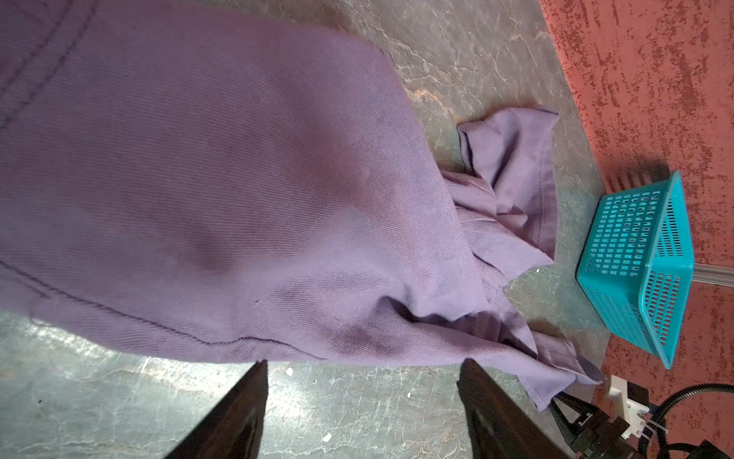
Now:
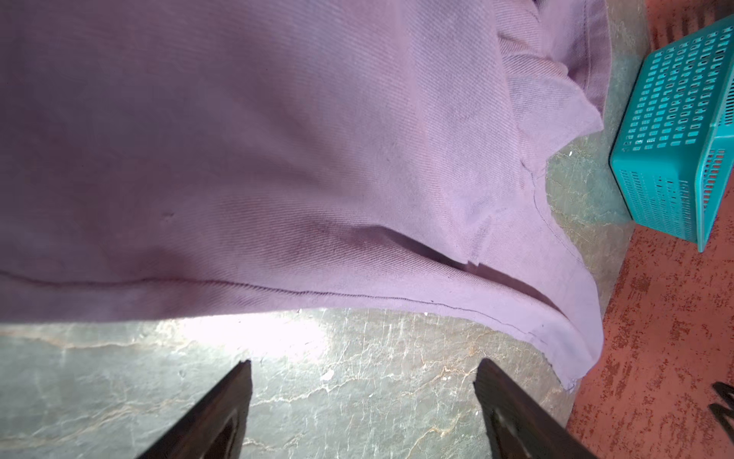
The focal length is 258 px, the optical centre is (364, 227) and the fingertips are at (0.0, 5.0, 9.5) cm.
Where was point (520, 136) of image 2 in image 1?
[485, 267]
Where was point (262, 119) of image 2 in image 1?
[318, 253]
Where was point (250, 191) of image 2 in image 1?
[303, 292]
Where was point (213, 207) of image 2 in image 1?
[281, 297]
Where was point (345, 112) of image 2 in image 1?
[367, 253]
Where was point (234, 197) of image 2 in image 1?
[294, 293]
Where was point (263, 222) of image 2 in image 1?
[307, 313]
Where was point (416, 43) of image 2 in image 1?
[412, 219]
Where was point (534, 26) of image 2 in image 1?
[489, 200]
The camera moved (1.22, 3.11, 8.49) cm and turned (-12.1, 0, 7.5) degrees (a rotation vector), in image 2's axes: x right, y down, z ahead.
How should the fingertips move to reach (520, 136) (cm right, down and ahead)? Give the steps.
Same point in image 1: (485, 267)
Lens distortion: small, but non-square pixels can throw off triangulation
Depth ~ 20.1 cm
Right of the camera ~ 12.2 cm
Down from the camera ~ -6.7 cm
From the fingertips = (right, down, depth) - fingertips = (12.2, -6.7, 20.1) - (0.0, 5.0, 9.5) = (12.2, -11.7, 10.6) cm
Between the fingers? no
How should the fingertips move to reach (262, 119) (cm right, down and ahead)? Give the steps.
Same point in image 1: (318, 253)
Lens distortion: small, but non-square pixels can throw off triangulation
Depth ~ 12.4 cm
Right of the camera ~ -4.9 cm
Down from the camera ~ -4.9 cm
From the fingertips = (right, down, depth) - fingertips = (-4.9, -4.9, 12.4) - (0.0, 5.0, 9.5) = (-4.9, -9.9, 2.9) cm
Between the fingers? no
